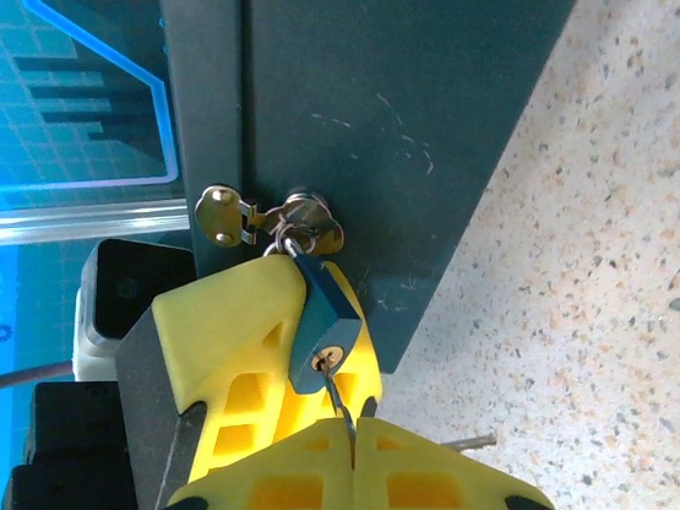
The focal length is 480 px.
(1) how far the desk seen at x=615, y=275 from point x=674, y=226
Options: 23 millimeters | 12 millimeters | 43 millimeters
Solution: 23 millimeters
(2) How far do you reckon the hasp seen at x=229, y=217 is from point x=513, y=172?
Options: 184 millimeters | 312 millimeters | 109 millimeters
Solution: 109 millimeters
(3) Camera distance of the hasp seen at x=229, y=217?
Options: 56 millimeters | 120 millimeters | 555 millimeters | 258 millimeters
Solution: 120 millimeters
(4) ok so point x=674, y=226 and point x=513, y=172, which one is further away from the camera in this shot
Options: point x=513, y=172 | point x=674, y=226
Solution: point x=513, y=172
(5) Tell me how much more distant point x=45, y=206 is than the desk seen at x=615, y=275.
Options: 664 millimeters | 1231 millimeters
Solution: 664 millimeters
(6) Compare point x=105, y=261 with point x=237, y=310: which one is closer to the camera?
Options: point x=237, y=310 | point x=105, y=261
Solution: point x=237, y=310
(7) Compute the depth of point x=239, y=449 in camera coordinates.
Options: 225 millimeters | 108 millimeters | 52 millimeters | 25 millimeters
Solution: 108 millimeters
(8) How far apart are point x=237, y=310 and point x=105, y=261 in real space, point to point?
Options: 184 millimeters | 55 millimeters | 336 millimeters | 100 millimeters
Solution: 100 millimeters
